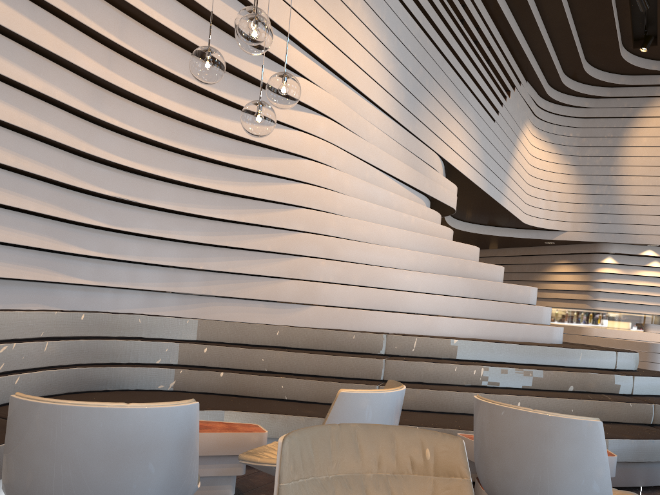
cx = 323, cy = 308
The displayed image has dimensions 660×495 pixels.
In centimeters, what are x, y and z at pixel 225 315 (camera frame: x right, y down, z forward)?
(-72, 5, 420)

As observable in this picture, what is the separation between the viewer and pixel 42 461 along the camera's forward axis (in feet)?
5.35

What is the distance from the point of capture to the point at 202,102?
3.56 meters

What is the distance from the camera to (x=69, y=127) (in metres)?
2.98

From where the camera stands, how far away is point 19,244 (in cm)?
299

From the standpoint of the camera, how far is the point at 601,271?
36.3ft

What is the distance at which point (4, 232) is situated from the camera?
9.49 feet

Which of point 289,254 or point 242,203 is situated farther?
point 289,254

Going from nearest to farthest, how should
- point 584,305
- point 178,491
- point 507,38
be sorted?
point 178,491, point 507,38, point 584,305

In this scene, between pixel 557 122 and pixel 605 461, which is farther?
pixel 557 122

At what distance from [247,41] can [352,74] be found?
2316mm

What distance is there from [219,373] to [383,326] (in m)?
1.34

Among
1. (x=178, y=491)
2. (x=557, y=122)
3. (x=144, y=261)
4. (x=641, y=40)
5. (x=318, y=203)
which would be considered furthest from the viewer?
(x=557, y=122)

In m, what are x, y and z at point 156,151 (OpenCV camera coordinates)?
(-1.04, -0.98, 3.53)

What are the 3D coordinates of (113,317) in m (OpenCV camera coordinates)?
(-1.43, 0.06, 3.85)

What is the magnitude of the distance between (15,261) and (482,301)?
3662 mm

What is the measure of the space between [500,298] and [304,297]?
6.61 ft

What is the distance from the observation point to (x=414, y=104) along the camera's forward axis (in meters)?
5.70

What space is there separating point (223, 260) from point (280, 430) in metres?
1.30

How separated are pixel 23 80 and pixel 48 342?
1531 mm

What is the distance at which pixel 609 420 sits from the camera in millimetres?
4372

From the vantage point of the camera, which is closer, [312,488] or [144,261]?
[312,488]

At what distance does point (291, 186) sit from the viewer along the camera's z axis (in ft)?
13.7
